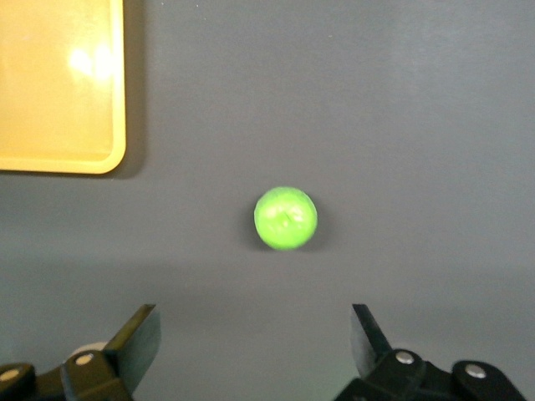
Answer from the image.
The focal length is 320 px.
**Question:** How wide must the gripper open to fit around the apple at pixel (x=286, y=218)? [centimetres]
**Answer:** About 7.1 centimetres, judging by the image.

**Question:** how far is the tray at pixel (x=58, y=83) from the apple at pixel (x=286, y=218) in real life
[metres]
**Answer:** Around 0.335 metres.

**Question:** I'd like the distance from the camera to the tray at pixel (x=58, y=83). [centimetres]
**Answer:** About 40.5 centimetres.

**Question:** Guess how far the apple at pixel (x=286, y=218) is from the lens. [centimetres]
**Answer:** Somewhere near 35.3 centimetres.

